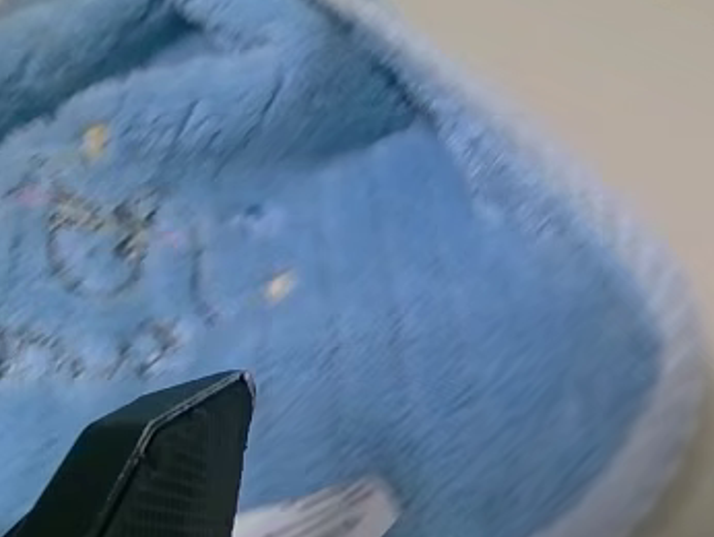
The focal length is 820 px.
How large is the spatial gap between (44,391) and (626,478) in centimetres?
10.1

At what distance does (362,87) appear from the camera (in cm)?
18.5

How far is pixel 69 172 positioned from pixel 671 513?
133mm

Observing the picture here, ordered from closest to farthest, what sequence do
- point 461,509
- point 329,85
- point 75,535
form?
1. point 75,535
2. point 461,509
3. point 329,85

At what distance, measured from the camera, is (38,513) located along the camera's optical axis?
2.69 inches

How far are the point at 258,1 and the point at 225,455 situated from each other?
0.429 feet

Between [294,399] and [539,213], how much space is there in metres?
0.068

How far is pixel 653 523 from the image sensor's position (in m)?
0.129

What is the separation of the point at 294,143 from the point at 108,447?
0.113m

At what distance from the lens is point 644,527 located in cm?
12.9

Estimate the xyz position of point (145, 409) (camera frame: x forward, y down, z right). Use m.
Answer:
(0.085, 0.014, -0.021)

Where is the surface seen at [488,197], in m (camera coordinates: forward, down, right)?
(0.176, -0.015, 0.028)

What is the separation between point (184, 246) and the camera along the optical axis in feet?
0.541

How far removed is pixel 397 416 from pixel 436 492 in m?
0.015

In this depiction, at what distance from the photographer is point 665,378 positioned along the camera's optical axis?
0.147 m

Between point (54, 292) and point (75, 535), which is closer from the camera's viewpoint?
point (75, 535)

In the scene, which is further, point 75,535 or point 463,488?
point 463,488

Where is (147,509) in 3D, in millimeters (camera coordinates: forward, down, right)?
(72, 21, -18)

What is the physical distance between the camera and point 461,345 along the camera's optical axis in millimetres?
148

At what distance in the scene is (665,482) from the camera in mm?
134

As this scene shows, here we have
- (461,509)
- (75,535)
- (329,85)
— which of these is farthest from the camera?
(329,85)

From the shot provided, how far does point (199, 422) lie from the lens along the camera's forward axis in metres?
0.086

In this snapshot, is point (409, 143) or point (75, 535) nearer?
point (75, 535)
